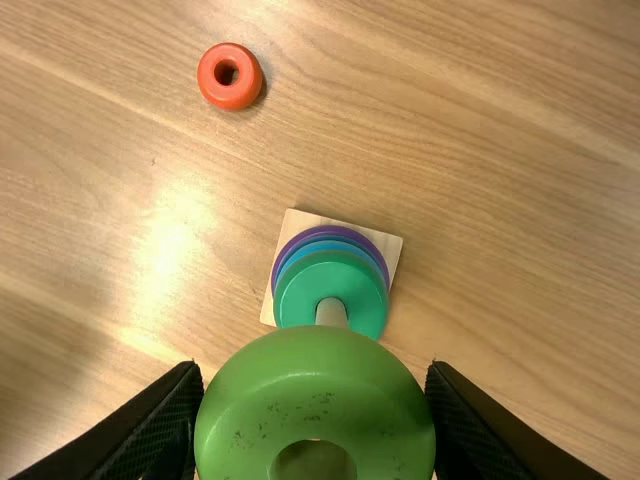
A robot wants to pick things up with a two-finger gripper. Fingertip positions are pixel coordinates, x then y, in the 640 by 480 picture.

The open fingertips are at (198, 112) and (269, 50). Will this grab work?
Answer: Yes

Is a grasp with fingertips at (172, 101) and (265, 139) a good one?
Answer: No

